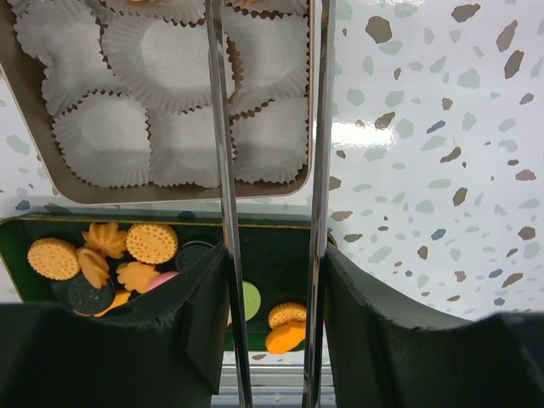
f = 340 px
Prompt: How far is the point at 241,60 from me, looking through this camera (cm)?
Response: 22.5 cm.

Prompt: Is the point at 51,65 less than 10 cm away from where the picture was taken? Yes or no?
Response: No.

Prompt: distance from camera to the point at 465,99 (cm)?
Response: 27.2 cm.

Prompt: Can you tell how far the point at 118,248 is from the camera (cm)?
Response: 31.9 cm.

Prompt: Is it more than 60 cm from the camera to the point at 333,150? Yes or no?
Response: No.

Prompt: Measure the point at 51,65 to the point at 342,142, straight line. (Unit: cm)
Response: 22.0 cm.

